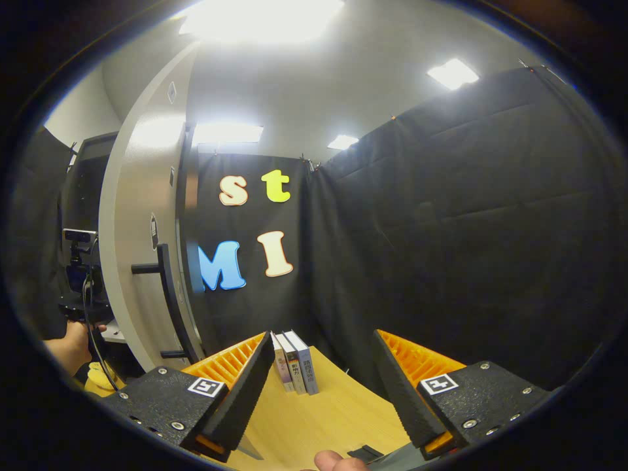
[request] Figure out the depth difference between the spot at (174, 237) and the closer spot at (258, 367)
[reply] From the camera, the spot at (174, 237) is more distant than the spot at (258, 367) by 0.278 m.
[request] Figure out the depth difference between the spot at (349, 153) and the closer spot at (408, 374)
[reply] From the camera, the spot at (349, 153) is more distant than the spot at (408, 374) by 1.082 m.
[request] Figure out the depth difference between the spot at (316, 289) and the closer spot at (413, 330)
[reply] From the camera, the spot at (316, 289) is more distant than the spot at (413, 330) by 0.439 m.
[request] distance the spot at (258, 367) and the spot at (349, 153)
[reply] Taking depth into account, the spot at (258, 367) and the spot at (349, 153) are 1.267 m apart.
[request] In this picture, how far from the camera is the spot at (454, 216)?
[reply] The distance from the camera to the spot at (454, 216) comes out to 0.592 m.
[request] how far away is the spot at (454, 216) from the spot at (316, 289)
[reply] The estimated distance from the spot at (454, 216) to the spot at (316, 289) is 0.829 m.
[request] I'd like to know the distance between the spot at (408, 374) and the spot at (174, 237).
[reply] From the spot at (408, 374) to the spot at (174, 237) it is 0.467 m.
